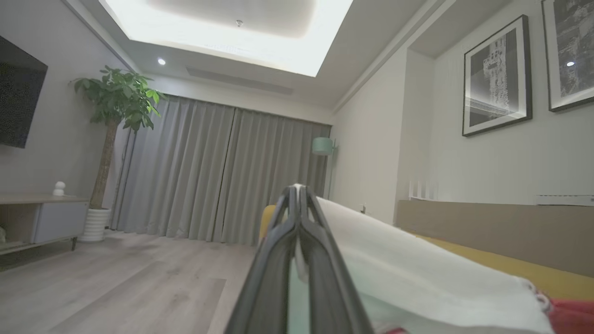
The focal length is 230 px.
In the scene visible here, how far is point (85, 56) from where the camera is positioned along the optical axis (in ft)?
7.053

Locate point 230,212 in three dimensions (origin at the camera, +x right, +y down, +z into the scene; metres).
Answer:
(-0.965, 0.526, 3.319)

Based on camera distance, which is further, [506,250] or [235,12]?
[235,12]

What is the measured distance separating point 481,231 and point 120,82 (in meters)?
3.297

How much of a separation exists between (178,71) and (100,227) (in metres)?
2.235

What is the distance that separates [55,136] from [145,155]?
1176 mm

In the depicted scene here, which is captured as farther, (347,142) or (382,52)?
(347,142)

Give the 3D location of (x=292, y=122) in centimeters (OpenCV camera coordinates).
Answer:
(-7.1, -86.3, 359.5)

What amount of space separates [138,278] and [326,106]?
3185 mm

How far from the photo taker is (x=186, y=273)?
193.6 cm

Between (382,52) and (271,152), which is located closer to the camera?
(382,52)

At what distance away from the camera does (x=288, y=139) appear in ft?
11.683

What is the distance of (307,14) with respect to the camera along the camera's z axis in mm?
2037

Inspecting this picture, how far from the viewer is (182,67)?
3057mm

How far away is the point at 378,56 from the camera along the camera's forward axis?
225.3 centimetres

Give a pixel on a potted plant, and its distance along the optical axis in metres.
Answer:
(116, 102), 2.280 metres

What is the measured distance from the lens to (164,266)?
6.610 feet

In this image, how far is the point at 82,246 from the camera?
2173 millimetres

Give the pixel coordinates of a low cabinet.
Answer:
(37, 218)
